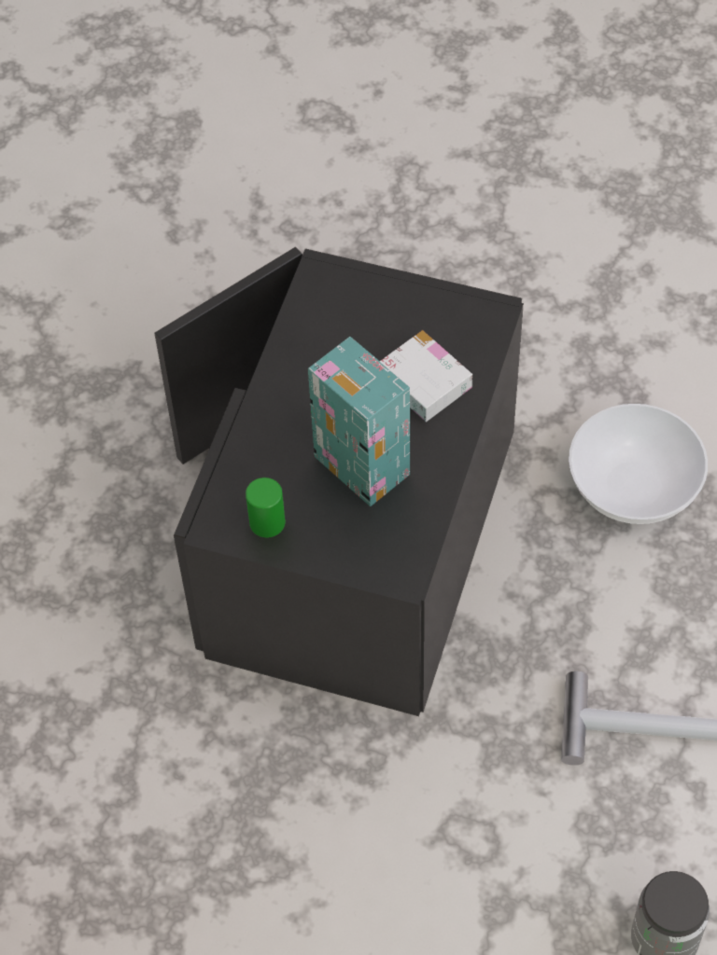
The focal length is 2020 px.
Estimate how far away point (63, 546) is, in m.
2.543
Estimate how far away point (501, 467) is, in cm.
258.4
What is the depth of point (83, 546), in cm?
254.2
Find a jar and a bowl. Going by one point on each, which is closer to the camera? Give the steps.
Jar: pixel (670, 916), depth ≈ 214.7 cm
Bowl: pixel (638, 463), depth ≈ 258.5 cm
Comparison: 214.7 < 258.5
Answer: jar
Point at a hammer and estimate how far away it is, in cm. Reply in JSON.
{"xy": [618, 722], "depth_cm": 236.8}
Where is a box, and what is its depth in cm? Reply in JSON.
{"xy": [360, 421], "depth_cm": 211.1}
